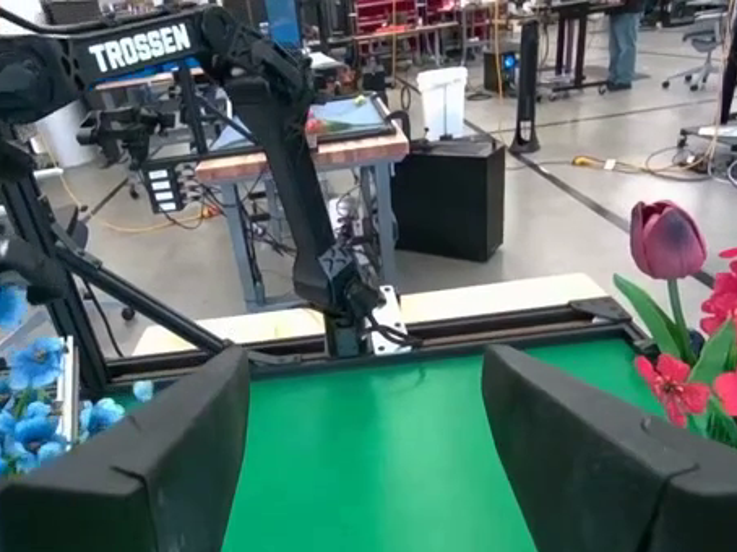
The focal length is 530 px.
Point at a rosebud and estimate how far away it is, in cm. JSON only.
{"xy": [668, 245], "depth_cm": 27.4}
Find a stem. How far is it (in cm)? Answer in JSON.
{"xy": [672, 283], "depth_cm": 28.6}
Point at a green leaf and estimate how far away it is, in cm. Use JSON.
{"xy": [655, 317], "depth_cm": 31.3}
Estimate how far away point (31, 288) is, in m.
0.308
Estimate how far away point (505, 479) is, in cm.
52.5
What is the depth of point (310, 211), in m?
0.603
